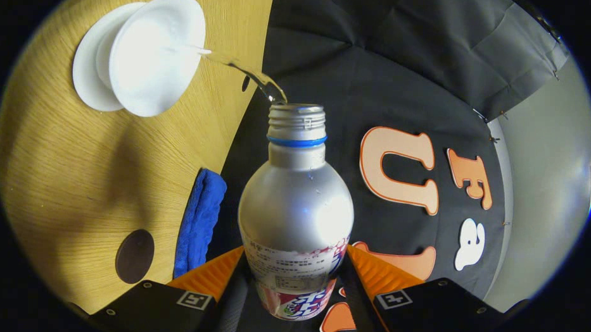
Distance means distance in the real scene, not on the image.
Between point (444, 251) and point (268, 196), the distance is 69.0 cm.
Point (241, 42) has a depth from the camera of 31.3 cm.
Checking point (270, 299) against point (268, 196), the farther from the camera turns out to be point (270, 299).
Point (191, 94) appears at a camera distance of 22.9 cm.
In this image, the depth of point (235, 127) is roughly 51.2 cm.
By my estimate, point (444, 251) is 46.4 cm from the camera.
